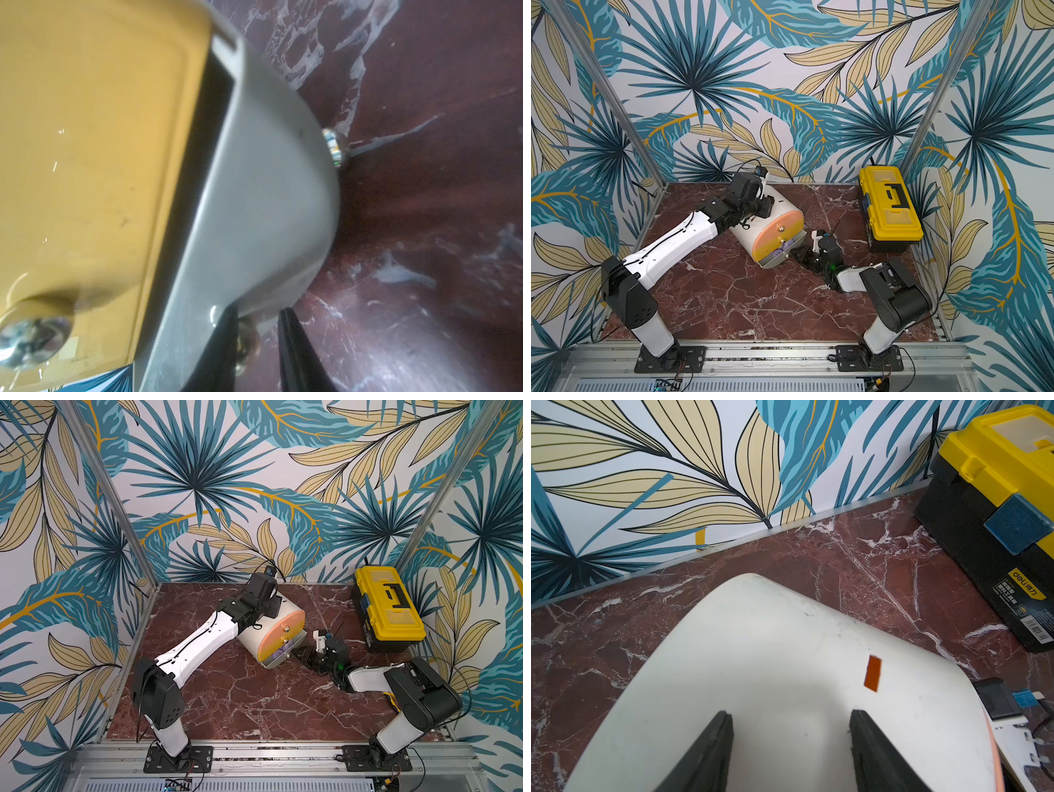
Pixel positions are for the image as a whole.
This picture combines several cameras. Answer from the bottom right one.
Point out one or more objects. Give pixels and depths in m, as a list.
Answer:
- orange tape tag (873, 672): 0.116 m

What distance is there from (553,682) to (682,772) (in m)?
0.45

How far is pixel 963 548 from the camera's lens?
418mm

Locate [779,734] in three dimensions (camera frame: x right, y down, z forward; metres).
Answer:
(-0.006, 0.057, 0.097)

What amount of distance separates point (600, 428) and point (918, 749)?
1.388 ft

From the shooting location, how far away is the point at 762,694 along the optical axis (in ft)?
0.35

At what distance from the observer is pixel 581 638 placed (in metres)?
0.37

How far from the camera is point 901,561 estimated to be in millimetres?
450

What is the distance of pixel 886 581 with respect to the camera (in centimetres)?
42.9

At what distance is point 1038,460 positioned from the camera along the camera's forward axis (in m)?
0.31

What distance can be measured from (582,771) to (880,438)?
56.8cm

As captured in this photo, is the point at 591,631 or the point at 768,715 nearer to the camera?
the point at 768,715

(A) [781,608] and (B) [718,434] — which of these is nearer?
(A) [781,608]

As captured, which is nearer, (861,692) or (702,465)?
(861,692)

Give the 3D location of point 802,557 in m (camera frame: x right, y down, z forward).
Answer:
(0.020, -0.073, 0.449)

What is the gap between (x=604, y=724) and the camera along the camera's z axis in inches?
3.89

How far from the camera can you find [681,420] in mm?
292

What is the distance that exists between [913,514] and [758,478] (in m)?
0.36
